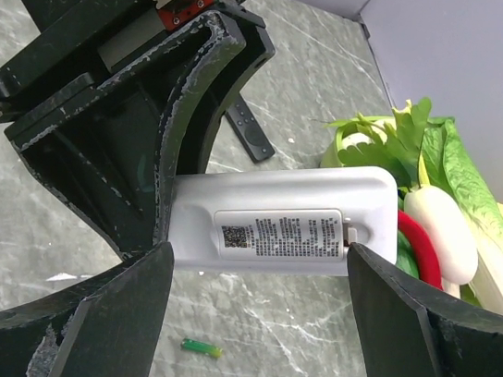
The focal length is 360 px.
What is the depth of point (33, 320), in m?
0.072
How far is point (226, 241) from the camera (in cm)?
16.4
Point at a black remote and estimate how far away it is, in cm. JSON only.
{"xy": [249, 131], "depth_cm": 51.4}
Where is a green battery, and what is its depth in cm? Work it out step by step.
Position in the image: (193, 346)
Edges: (181, 342), (222, 353)
Span in the image = √((222 - 181)² + (353 - 342)²) = 42 px
Physical span ≈ 4.5 cm
Distance = focal length × physical span / span in the image = 360 × 4.5 / 42 = 38.6 cm
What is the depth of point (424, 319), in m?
0.075
